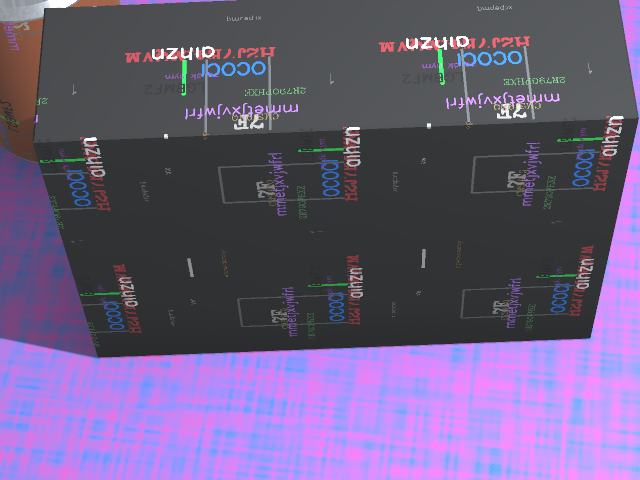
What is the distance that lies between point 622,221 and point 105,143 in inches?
10.58

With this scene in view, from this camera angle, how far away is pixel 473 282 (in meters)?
0.656

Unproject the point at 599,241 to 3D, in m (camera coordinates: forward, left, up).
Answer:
(0.633, -0.110, -0.001)

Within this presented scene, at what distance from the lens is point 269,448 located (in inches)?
26.58

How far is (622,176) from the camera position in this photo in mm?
596

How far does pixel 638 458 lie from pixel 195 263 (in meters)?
0.201

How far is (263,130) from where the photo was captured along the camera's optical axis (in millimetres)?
568

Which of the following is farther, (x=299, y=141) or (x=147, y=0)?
(x=147, y=0)

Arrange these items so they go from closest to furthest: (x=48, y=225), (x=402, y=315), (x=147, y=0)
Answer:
1. (x=402, y=315)
2. (x=48, y=225)
3. (x=147, y=0)

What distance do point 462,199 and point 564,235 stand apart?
5.0 cm

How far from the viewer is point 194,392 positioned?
0.691 meters

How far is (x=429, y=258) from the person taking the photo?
640 millimetres

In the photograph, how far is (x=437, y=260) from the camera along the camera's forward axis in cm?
64.2

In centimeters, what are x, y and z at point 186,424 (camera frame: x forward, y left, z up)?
(68.3, 5.7, -7.8)

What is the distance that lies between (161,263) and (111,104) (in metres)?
0.085

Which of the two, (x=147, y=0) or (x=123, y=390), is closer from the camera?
(x=123, y=390)

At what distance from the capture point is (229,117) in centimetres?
57.1

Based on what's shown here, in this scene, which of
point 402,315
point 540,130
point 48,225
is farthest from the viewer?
point 48,225

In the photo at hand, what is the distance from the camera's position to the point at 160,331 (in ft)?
2.241

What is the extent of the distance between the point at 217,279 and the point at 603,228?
15.5 centimetres

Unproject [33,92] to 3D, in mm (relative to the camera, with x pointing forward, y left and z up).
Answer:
(709, 126, 65)

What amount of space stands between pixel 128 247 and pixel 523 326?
17.6 cm
